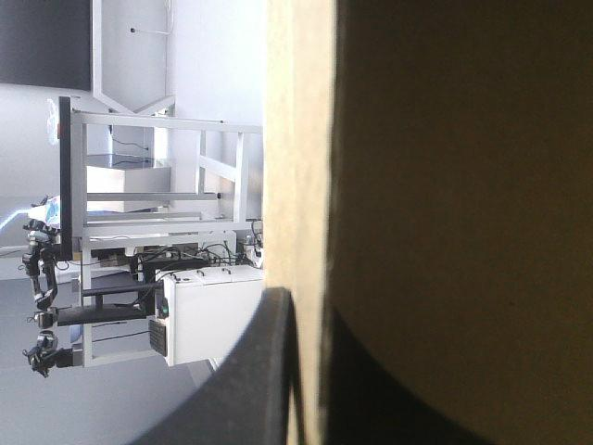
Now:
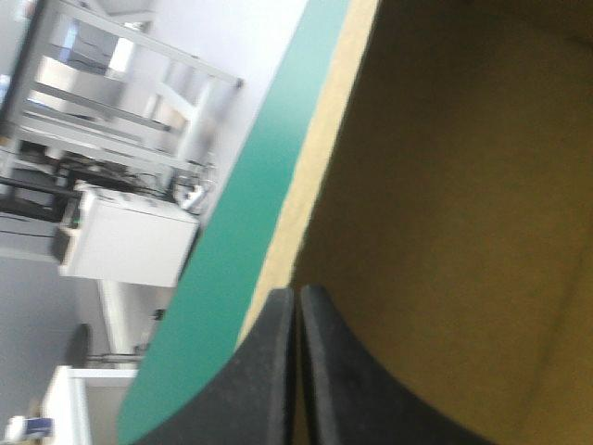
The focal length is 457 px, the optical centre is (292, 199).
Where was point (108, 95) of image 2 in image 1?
[160, 183]
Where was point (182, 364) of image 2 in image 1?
out of view
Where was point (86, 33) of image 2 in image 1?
[122, 134]
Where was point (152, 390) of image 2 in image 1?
out of view
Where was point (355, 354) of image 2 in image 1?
on the gripper
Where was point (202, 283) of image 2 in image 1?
hidden
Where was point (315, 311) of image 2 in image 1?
on the gripper
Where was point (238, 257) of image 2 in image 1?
hidden
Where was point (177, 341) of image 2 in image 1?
hidden
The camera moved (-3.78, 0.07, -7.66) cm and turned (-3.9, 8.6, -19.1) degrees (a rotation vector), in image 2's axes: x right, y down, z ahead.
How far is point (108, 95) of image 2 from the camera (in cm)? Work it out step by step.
In image 1: (160, 183)
Lens distortion: small
With the camera's turn undone = (160, 183) rotated by (3.9, -8.6, 19.1) degrees = (101, 94)
Parallax in x = 101 − 108 = -7 px, too small to triangulate
Depth ≈ 345.4 cm
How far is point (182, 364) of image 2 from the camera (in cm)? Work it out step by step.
In image 1: out of view, so can't triangulate
Depth ≈ 66.7 cm
